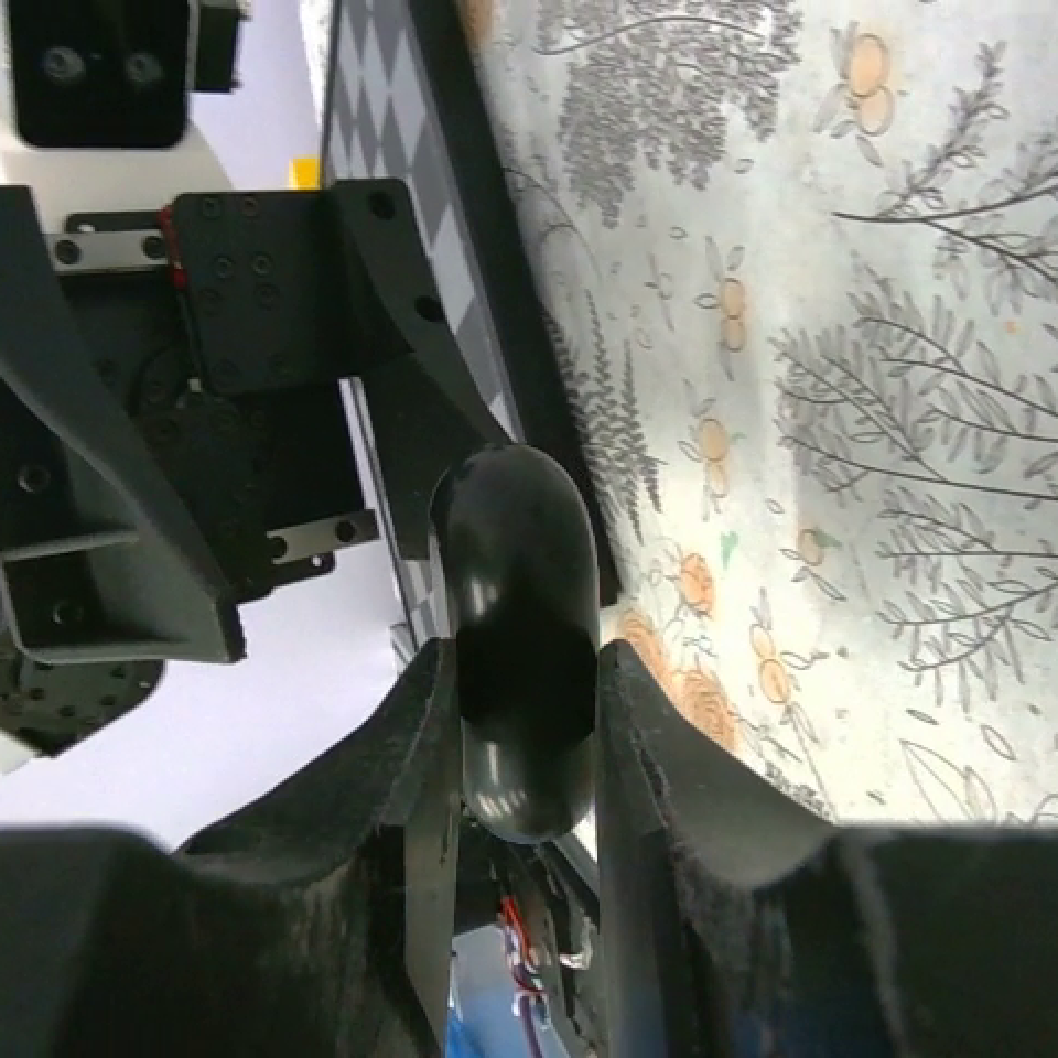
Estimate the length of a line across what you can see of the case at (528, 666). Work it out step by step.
True span ≈ 6.2 cm
Endpoints: (502, 448), (549, 838)
Span in pixels = √((549 - 502)² + (838 - 448)²) = 393 px
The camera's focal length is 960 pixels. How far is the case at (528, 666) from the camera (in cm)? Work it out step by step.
Distance from the camera = focal length · true span / span in pixels = 960 · 6.2 / 393 = 15.1 cm
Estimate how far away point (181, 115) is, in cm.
24.0
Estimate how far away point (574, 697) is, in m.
0.146
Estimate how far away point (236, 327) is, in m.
0.236
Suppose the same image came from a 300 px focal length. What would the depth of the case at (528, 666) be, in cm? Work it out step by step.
Distance from the camera = focal length · true span / span in pixels = 300 · 6.2 / 393 = 4.7 cm
